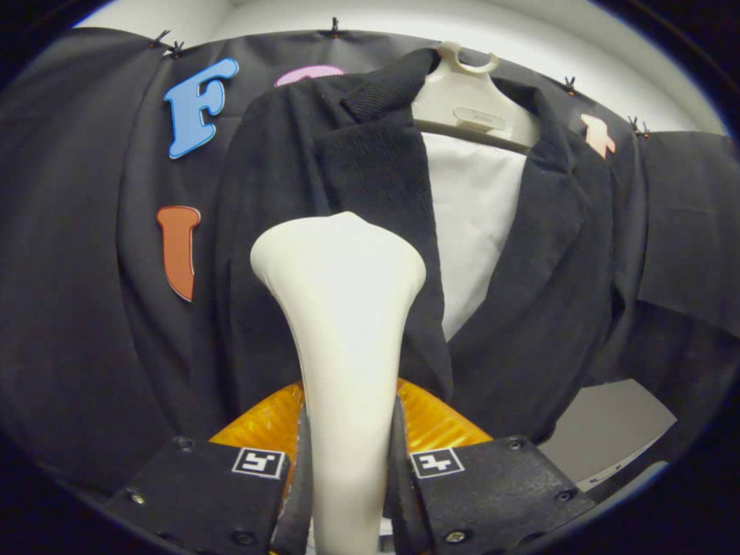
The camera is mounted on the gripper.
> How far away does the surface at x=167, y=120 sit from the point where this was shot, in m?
Its depth is about 0.493 metres.
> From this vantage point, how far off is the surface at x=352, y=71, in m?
Approximately 0.450 metres.
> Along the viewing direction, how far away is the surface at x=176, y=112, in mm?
Roughly 482 millimetres.
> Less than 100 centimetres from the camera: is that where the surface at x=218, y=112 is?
Yes.
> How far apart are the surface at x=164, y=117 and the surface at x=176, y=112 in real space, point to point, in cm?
roughly 4.9 centimetres
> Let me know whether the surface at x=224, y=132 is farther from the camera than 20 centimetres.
Yes.
